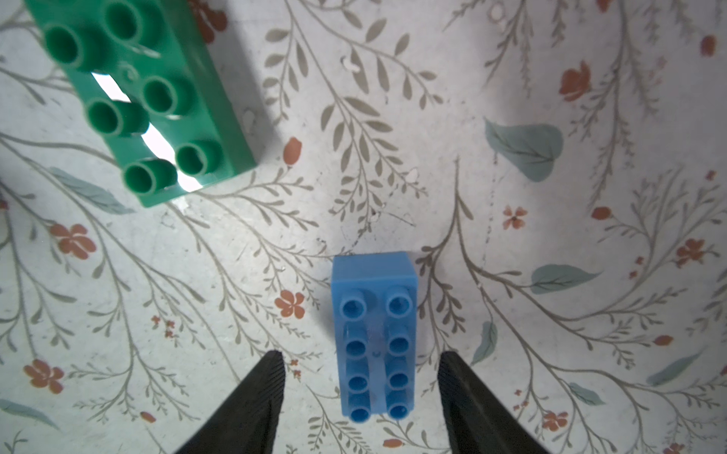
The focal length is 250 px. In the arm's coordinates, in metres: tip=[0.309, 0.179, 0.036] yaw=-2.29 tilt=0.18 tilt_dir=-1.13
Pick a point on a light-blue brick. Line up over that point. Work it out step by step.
Light-blue brick: at (373, 334)
Going straight down, the gripper lands at: (361, 362)
Error right in the picture ≈ 0.004 m
Error up in the picture ≈ 0.010 m
Picture right, in the arm's axes = (cos(yaw), sin(yaw)) = (cos(-2.29), sin(-2.29)) = (-0.659, -0.752)
Picture up, in the arm's axes = (-sin(yaw), cos(yaw)) = (0.752, -0.659)
Move = error right · picture right + error up · picture up = 0.004 · (-0.659, -0.752) + 0.010 · (0.752, -0.659) = (0.005, -0.010) m
Goal = tip + move = (0.309, 0.179) + (0.005, -0.010) = (0.314, 0.169) m
Length of the move = √(0.005² + (-0.010)²) = 0.011 m
Already lined up (within 0.02 m)? 0.011 < 0.02, so yes
